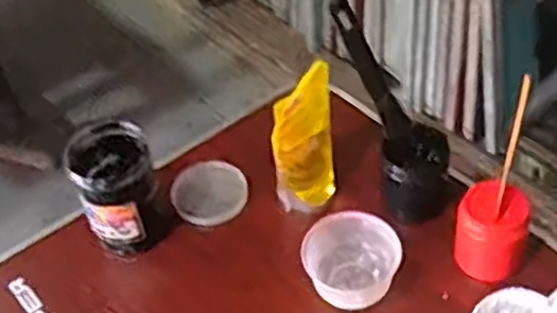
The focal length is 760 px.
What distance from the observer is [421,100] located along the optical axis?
190.7 centimetres

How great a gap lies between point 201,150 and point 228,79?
1.385 meters

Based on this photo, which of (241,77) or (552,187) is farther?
(241,77)

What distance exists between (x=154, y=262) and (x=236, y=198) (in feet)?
0.443

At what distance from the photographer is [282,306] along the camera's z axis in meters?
0.905

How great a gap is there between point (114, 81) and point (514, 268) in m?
1.714

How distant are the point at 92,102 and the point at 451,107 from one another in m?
1.078

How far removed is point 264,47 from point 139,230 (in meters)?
1.573

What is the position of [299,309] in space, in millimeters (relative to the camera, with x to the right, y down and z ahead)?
(26, 182, 903)

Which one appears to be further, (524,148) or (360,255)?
(524,148)

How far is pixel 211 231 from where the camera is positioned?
39.58 inches

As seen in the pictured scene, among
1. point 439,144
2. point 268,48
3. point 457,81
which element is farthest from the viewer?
point 268,48

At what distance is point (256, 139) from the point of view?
110.0 centimetres

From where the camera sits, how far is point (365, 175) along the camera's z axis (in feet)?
3.310

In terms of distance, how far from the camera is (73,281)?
3.232 ft

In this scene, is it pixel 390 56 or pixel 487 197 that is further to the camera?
pixel 390 56

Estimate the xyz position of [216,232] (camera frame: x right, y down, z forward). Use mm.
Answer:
(-79, 100, 1004)

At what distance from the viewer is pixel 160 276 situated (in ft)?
3.174

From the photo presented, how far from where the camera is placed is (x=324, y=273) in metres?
0.933

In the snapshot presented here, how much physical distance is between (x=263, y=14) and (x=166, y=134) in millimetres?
485

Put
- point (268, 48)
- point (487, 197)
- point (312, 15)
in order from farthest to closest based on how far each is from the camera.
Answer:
1. point (268, 48)
2. point (312, 15)
3. point (487, 197)

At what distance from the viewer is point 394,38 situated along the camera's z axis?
6.227ft

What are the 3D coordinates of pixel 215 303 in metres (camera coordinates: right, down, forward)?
(-0.073, 0.176, 0.918)
